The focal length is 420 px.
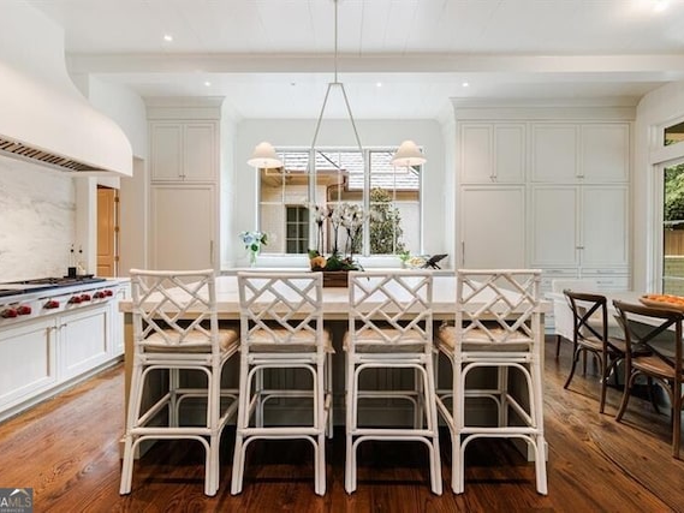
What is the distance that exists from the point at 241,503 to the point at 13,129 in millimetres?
2391

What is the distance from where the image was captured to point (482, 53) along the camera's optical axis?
3.78 metres

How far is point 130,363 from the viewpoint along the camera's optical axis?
2.28m

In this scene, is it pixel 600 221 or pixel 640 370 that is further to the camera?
pixel 600 221

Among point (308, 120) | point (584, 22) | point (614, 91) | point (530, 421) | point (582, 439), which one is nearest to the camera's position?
point (530, 421)

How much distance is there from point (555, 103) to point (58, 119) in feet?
16.6

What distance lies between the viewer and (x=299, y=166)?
5942mm

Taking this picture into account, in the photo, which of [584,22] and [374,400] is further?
[584,22]

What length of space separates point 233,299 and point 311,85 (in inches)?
117

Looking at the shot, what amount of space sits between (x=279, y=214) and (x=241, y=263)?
878 mm

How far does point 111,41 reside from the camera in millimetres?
3556

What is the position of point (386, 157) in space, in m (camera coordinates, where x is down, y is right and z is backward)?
(-1.40, 0.63, -5.92)

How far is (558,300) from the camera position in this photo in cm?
395

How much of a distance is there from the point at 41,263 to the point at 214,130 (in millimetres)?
2384

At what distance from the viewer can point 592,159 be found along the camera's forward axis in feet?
16.7

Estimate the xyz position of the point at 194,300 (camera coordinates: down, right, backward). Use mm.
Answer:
(219, -727, -2054)

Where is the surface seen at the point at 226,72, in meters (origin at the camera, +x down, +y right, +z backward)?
(-1.69, -1.06, -3.84)

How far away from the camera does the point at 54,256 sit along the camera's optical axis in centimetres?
369

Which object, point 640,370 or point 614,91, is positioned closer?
point 640,370

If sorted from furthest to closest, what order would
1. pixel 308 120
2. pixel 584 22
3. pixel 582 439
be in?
pixel 308 120 > pixel 584 22 > pixel 582 439

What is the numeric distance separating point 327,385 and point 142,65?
3354 millimetres

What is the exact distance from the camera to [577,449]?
2.40 metres

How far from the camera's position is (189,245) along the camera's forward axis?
5.05 meters
